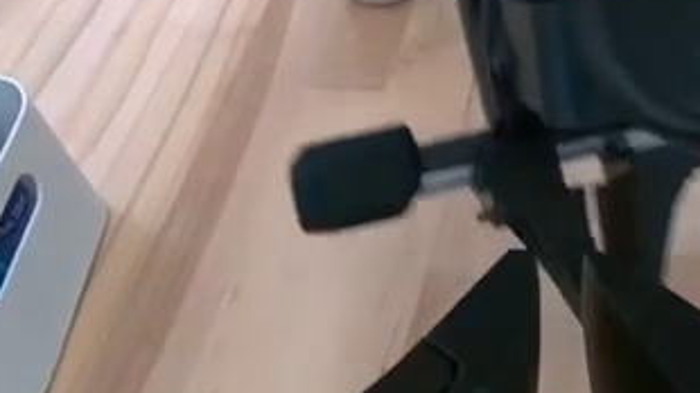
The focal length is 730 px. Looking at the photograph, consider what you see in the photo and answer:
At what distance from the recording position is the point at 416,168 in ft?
0.714

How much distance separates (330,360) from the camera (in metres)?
0.320

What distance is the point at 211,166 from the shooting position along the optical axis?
1.307 ft

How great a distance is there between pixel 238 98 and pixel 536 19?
25.7 cm

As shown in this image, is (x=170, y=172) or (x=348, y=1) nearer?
(x=170, y=172)

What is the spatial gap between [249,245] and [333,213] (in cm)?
15.4

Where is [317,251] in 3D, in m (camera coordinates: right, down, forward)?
(-0.014, 0.025, 0.351)

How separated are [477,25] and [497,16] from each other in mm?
17

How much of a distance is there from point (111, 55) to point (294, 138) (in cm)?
14.6

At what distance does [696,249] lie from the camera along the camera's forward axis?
299 mm

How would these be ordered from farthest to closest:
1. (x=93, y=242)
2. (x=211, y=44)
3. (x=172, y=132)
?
(x=211, y=44) > (x=172, y=132) > (x=93, y=242)

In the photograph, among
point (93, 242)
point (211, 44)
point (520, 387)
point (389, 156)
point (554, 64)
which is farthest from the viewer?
point (211, 44)

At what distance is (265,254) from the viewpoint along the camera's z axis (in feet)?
1.178

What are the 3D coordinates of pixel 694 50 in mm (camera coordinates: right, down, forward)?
(84, -36, 166)

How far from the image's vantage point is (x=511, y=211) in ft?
0.716

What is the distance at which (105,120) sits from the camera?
1.432 feet

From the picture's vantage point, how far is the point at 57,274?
0.353m

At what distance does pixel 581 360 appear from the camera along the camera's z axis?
28.9 centimetres

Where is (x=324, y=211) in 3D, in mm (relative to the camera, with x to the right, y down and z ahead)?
(-7, 4, 217)

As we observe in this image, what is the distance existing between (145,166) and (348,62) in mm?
120

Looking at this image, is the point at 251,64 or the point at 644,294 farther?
the point at 251,64

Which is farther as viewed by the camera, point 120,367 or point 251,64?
point 251,64

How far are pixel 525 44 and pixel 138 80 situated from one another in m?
0.305
